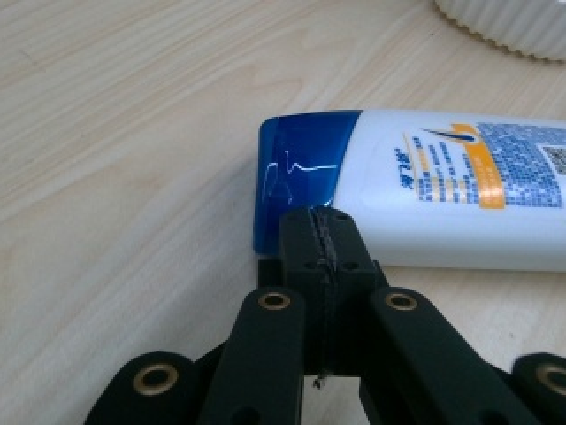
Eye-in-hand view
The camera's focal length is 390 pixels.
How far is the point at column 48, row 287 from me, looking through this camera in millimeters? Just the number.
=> 123
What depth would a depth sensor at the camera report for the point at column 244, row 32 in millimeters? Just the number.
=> 190
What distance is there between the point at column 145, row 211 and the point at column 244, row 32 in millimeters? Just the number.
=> 108
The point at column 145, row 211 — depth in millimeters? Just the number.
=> 139
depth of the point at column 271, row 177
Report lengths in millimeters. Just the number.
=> 116
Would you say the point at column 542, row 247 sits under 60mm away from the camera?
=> No.
